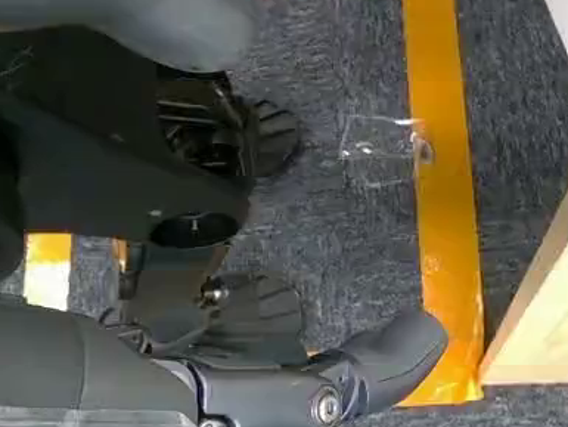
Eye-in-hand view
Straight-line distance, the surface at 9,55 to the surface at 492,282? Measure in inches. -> Close to 22.0 inches.
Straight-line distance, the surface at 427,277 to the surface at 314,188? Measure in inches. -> Close to 6.4 inches.
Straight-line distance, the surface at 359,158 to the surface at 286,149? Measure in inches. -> Close to 3.4 inches.
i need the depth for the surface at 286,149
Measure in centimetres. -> That's 75.7 centimetres.
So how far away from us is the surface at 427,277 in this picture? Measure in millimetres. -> It's 678 millimetres away.
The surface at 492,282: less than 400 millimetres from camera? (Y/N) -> N
